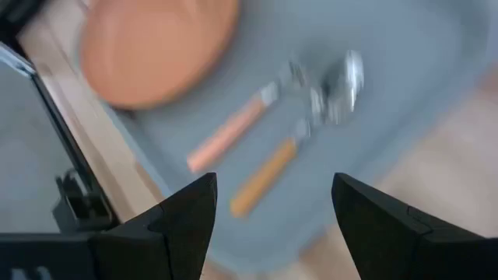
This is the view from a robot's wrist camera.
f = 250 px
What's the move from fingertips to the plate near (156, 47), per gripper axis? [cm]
Left 14.6 cm, then up 5.7 cm, then forward 28.9 cm
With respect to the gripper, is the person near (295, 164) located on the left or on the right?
There isn't a person in this view.
